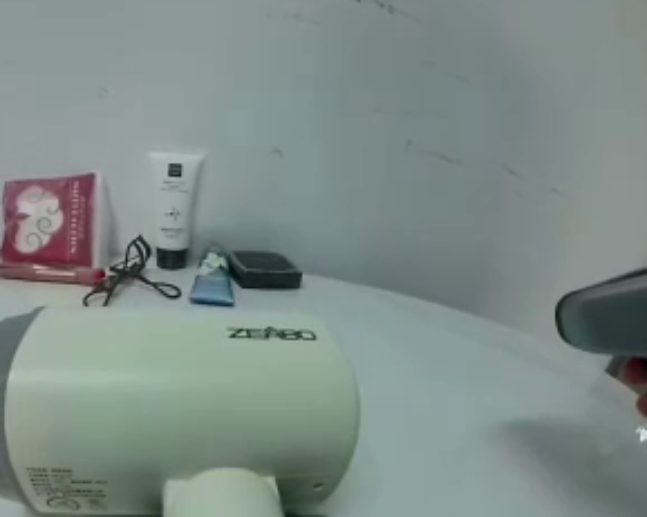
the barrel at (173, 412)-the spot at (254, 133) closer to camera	the barrel at (173, 412)
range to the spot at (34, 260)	25.1 cm
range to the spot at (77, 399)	6.7 cm
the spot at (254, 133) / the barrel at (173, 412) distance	32.4 cm
